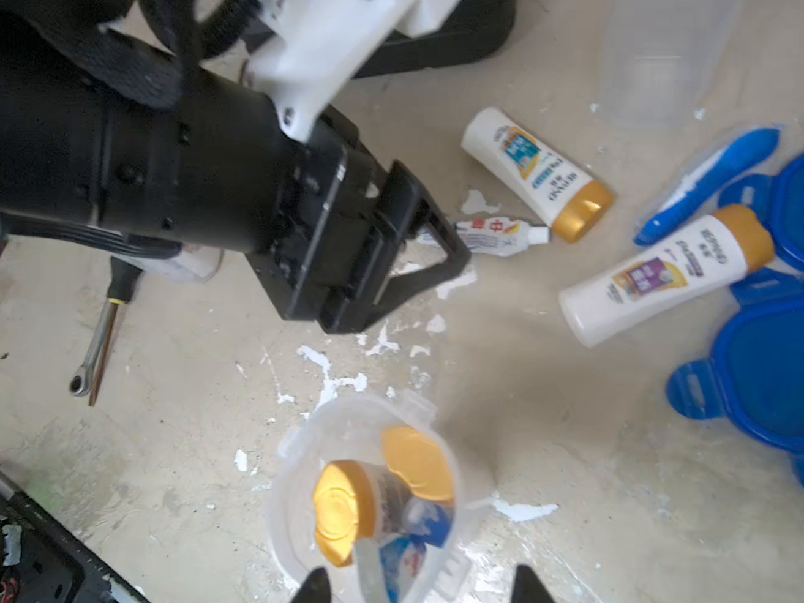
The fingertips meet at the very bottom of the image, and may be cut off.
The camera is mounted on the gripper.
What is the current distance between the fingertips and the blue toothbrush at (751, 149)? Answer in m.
0.324 meters
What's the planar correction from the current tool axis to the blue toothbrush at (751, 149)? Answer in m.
right by 0.213 meters, up by 0.080 meters
